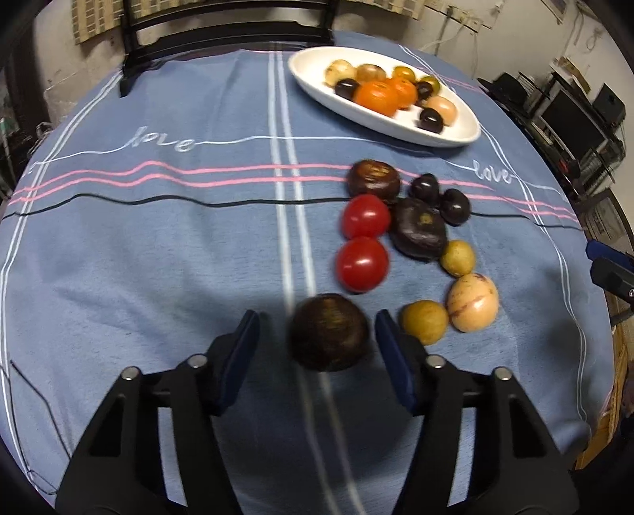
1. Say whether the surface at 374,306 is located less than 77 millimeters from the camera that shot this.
Nope
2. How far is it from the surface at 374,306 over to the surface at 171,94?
Around 319 millimeters
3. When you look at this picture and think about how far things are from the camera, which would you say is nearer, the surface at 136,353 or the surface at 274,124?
The surface at 136,353
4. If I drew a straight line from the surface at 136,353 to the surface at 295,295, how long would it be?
Around 102 millimeters
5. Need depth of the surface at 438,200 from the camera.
Around 179 millimeters
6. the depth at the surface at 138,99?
Around 208 millimeters
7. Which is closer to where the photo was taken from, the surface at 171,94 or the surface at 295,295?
The surface at 295,295
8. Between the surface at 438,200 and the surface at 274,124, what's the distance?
Around 162 millimeters
